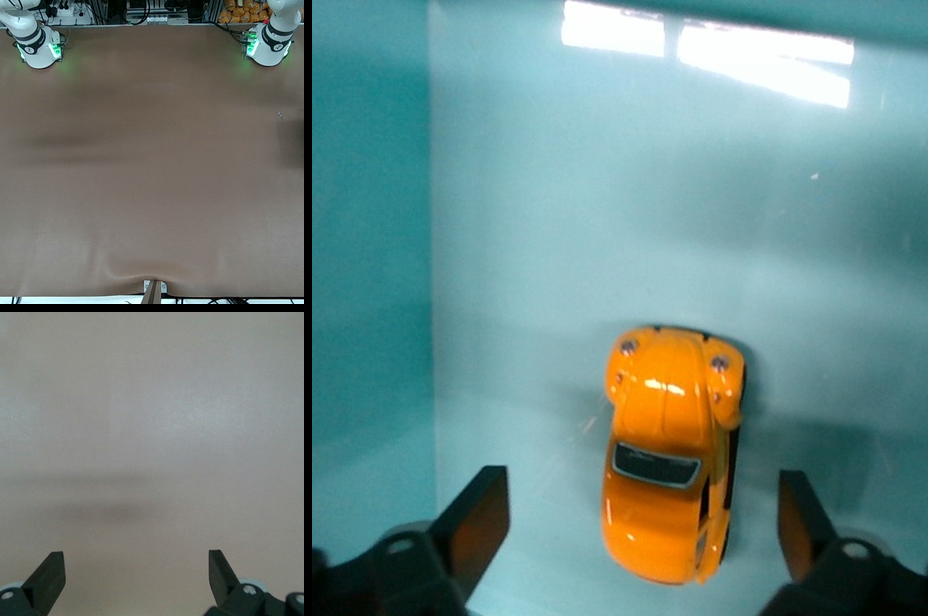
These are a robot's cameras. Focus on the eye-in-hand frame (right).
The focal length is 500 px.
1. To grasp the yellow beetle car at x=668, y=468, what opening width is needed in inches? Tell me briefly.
Looks like 1.7 inches.
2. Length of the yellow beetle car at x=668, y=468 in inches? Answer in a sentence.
I'd guess 3.3 inches.
